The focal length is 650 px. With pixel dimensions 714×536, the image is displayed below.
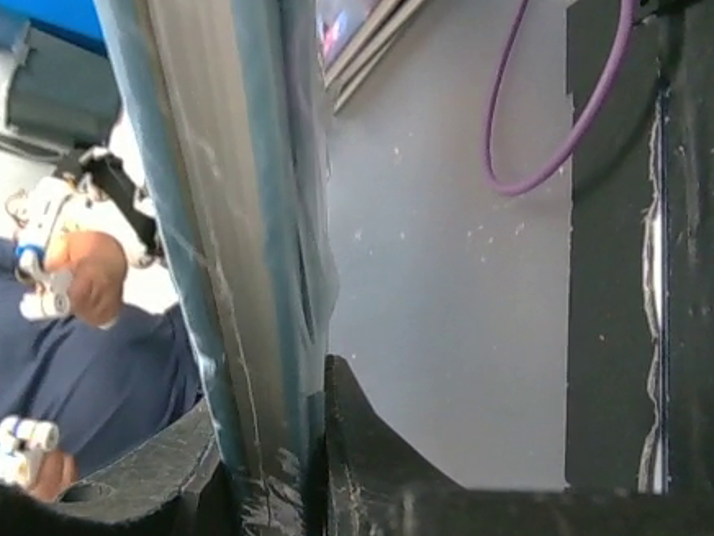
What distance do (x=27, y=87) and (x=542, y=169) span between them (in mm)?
2172

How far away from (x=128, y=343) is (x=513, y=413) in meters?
0.863

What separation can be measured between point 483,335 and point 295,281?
1.180 feet

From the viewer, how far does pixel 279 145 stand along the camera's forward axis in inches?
2.48

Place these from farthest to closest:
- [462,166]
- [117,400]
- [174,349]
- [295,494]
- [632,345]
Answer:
1. [174,349]
2. [117,400]
3. [462,166]
4. [632,345]
5. [295,494]

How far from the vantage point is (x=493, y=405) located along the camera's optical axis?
1.296ft

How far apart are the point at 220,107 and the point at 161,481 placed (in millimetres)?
44

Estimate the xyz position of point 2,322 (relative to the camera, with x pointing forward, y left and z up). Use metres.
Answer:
(1.028, 0.592, -0.090)

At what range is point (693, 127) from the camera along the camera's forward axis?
32.5cm

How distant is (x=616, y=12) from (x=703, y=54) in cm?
7.3

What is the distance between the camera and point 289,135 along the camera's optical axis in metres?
0.063

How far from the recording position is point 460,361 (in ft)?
1.421

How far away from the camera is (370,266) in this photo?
1.893ft

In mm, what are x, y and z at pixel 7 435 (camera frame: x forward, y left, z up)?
(909, 520, -248)

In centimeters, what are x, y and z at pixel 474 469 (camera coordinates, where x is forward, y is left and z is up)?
(39.5, -7.1, -12.4)

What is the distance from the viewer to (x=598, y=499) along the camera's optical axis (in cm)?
3.4

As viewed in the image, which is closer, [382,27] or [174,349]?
[382,27]

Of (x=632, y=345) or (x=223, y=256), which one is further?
(x=632, y=345)

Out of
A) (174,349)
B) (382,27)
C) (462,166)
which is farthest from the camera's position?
(174,349)

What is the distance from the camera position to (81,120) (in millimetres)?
2213

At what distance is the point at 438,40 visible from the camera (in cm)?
57.4

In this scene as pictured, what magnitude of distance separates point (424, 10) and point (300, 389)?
23.28 inches

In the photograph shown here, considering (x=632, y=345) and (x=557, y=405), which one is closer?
(x=632, y=345)
